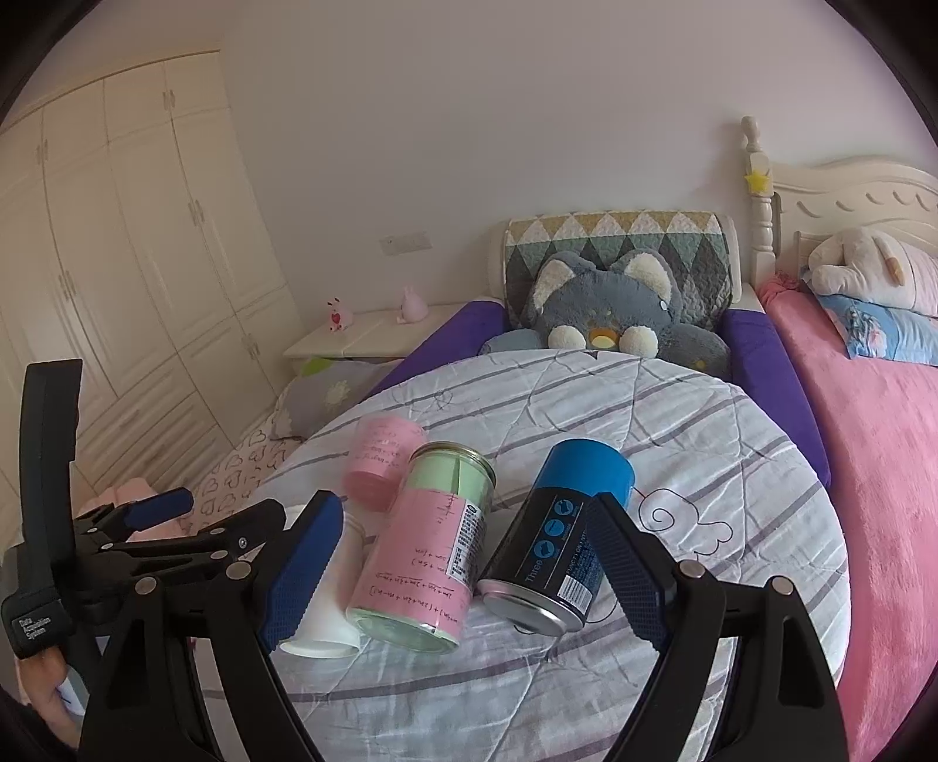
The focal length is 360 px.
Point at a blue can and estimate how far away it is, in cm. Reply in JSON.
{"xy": [542, 578], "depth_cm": 15.9}
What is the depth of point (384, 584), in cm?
17.3
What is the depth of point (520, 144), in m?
0.968
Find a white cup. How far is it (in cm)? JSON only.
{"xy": [323, 633], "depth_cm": 16.6}
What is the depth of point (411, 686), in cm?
16.8
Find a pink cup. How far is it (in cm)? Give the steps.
Location: (386, 440)
Edge pixels: (354, 499), (400, 417)
Apparent span = sqrt((400 - 354)**2 + (499 - 417)**2) = 94 px
Physical span ~ 8.2 cm
Depth = focal length * physical span / apparent span = 360 * 8.2 / 94 = 31.4 cm
